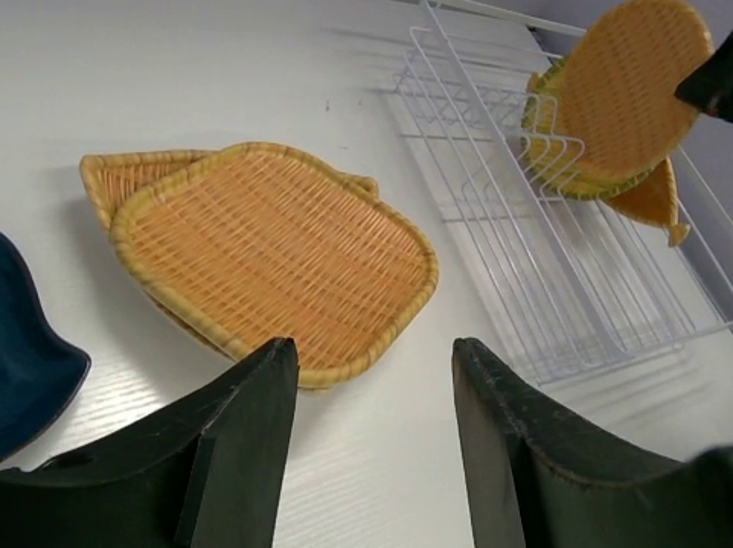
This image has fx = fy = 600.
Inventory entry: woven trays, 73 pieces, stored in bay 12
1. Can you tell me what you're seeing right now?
I see tan wicker plates on a white surface between my black gripper fingers, with a white wire rack holding more woven pieces at the upper right and a dark blue object at the left edge.
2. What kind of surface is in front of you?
A plain white tabletop
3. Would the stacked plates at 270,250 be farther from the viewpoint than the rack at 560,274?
no
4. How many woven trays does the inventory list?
73 pieces
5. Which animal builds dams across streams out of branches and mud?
The beaver
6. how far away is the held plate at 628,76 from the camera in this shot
60.1 cm
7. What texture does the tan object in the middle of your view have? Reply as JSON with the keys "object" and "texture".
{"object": "tan plate or tray", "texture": "woven wicker"}
